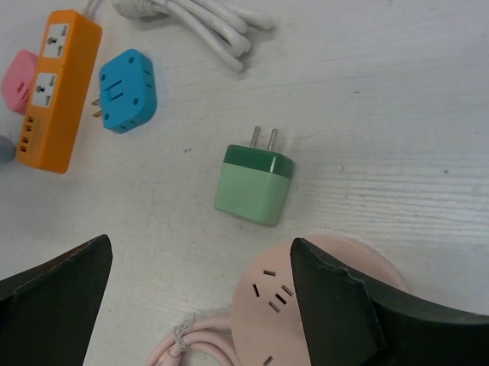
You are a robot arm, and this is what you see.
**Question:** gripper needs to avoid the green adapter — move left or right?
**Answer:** left

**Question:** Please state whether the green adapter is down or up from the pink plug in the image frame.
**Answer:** down

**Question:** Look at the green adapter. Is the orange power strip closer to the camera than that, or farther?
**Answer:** farther

